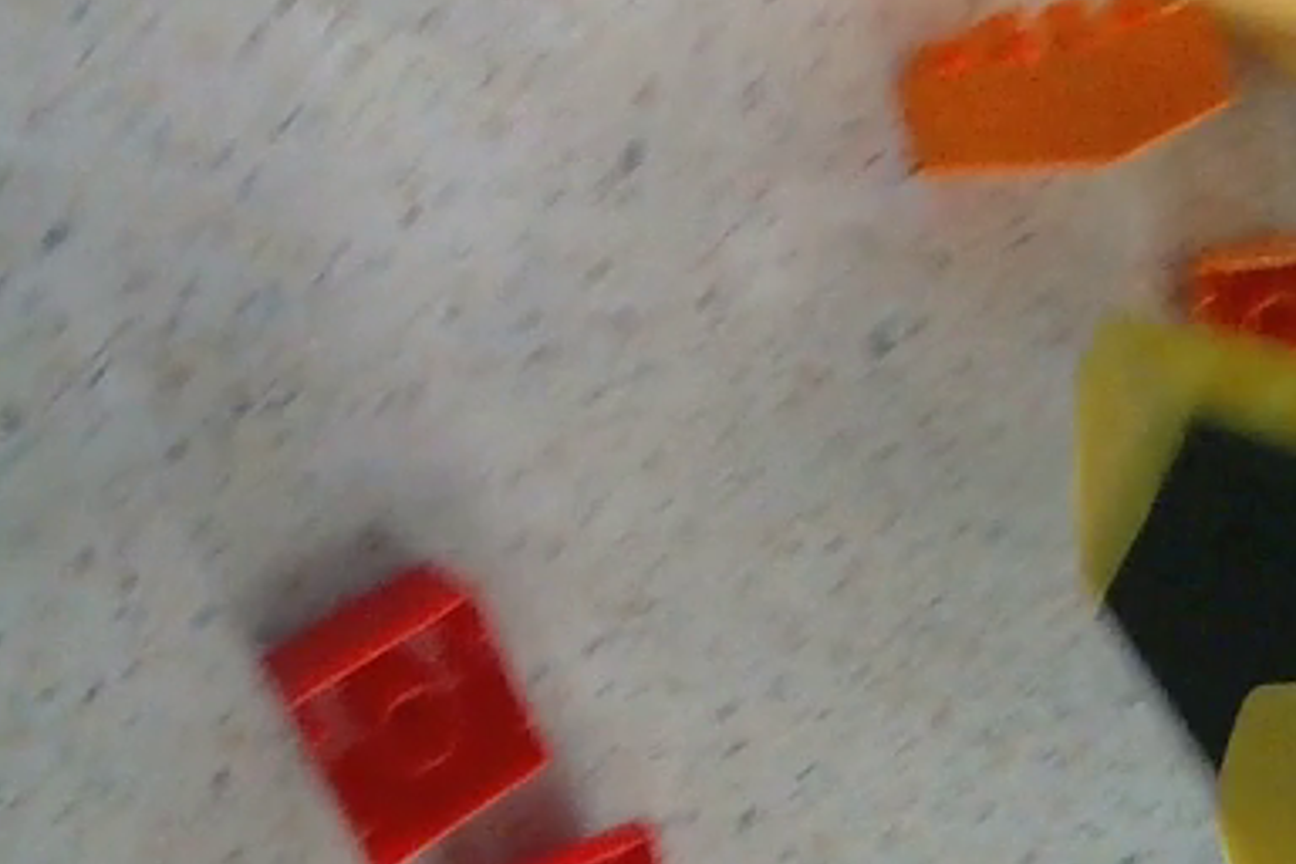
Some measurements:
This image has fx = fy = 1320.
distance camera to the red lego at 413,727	19.2 cm.
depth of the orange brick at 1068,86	21.4 cm.
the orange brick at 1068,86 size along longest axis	5.5 cm.
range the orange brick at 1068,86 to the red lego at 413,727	14.4 cm.
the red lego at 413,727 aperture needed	3.0 cm.
